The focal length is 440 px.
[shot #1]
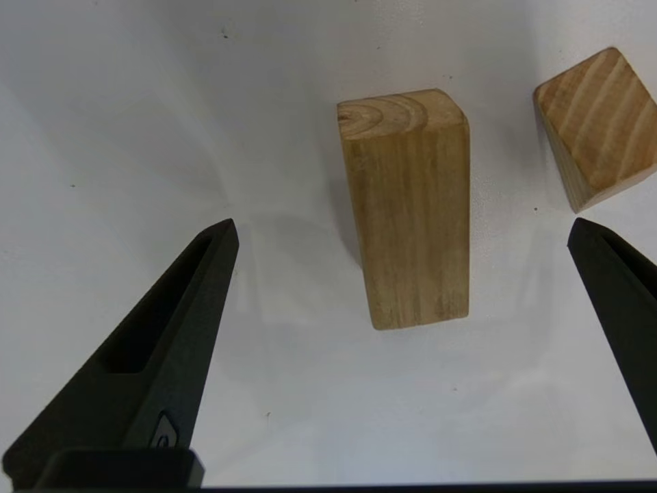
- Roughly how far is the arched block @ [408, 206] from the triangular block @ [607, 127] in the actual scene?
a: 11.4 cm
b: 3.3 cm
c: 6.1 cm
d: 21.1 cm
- c
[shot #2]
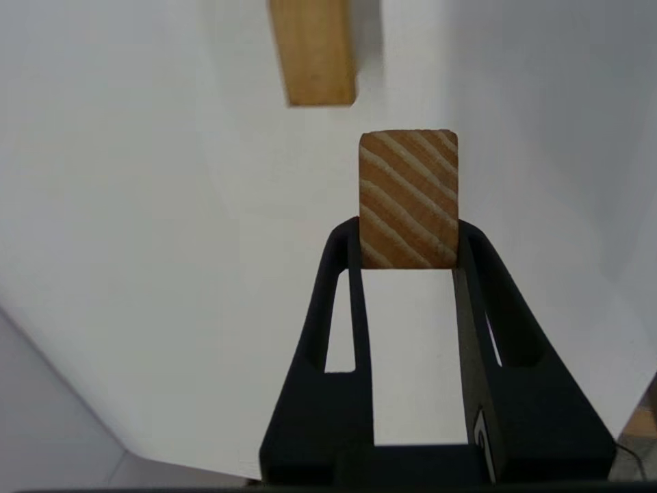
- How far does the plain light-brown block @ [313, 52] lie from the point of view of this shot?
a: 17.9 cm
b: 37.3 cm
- a
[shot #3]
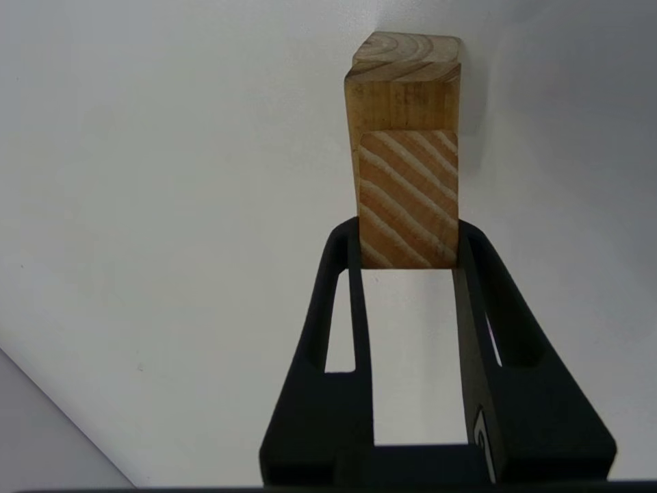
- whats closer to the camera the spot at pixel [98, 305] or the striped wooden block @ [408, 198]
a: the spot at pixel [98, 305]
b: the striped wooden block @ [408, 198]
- b
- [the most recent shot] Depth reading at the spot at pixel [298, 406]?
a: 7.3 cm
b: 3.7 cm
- a
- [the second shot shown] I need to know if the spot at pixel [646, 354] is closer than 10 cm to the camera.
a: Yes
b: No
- b
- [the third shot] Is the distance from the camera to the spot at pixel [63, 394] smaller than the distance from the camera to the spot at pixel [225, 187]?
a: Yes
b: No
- b
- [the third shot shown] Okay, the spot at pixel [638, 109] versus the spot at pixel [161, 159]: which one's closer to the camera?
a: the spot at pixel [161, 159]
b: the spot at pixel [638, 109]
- b
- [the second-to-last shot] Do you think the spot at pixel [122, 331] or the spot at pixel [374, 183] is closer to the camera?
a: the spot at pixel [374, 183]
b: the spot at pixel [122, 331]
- a
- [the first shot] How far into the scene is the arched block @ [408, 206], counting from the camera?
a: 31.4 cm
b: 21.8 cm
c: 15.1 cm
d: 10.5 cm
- d
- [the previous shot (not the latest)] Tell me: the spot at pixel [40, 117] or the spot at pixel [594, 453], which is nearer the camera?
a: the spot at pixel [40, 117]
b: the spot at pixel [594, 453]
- b
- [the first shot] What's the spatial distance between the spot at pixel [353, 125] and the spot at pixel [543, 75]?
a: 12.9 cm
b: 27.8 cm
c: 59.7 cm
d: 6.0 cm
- d
